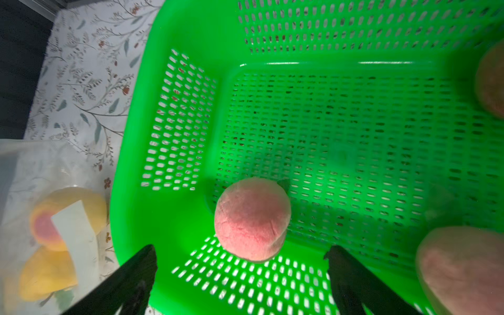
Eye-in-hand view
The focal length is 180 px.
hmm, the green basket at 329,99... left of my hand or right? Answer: Right
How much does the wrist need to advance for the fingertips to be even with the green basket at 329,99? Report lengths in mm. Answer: 136 millimeters
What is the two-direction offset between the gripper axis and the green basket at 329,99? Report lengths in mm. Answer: 92 millimeters right; 53 millimeters up
